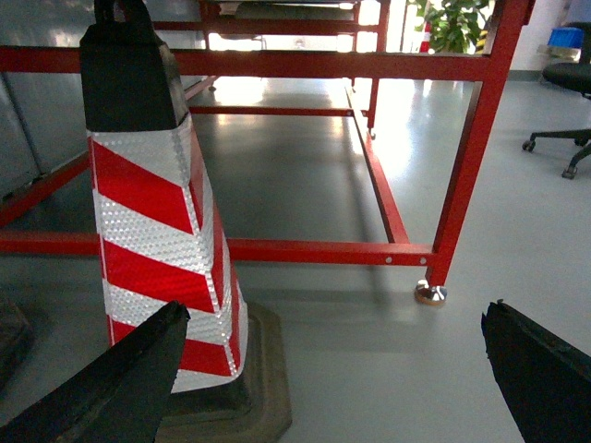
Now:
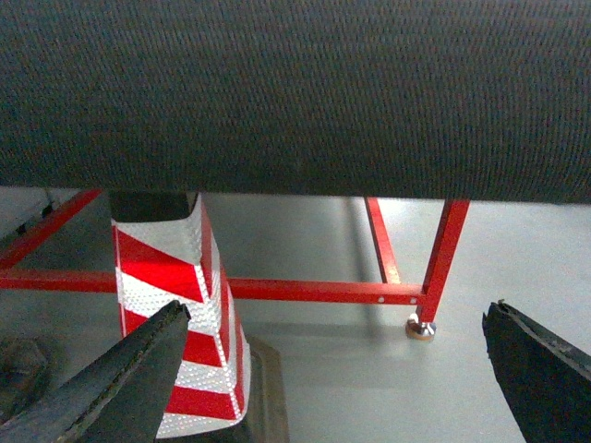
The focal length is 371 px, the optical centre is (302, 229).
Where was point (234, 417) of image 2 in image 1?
[229, 373]
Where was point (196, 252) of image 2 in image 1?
[184, 172]
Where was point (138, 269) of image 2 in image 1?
[118, 189]
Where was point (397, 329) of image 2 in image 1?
[405, 295]
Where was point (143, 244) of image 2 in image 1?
[123, 158]
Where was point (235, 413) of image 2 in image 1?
[231, 369]
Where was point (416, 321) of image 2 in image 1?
[425, 286]
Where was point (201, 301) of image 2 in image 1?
[191, 232]
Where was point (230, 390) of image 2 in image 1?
[224, 342]
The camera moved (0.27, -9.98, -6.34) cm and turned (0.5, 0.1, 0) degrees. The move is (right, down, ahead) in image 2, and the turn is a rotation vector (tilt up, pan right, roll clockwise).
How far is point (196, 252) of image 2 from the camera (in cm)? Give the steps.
Match in image 1: (184, 172)
Lens distortion: small
With the camera's turn undone = (184, 172) rotated by (-0.5, -0.1, 0) degrees = (183, 175)
Parallax in y = 175 - 252 = -77 px
Pixels from centre = 175 - 229 = -54 px
Depth = (focal length * move down - pixels from centre * move ahead) / parallax = (371 * (-9.98) - (-54) * (-6.34)) / (-77) = (-3702.58 - 342.36) / (-77) = -4044.94 / (-77) = 52.5 cm
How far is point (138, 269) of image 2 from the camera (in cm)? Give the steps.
Match in image 1: (118, 189)
Lens distortion: small
With the camera's turn undone = (118, 189) rotated by (-0.5, -0.1, 0) degrees = (117, 192)
Parallax in y = 192 - 269 = -77 px
Pixels from centre = 192 - 229 = -37 px
Depth = (focal length * move down - pixels from centre * move ahead) / parallax = (371 * (-9.98) - (-37) * (-6.34)) / (-77) = (-3702.58 - 234.58) / (-77) = -3937.16 / (-77) = 51.1 cm
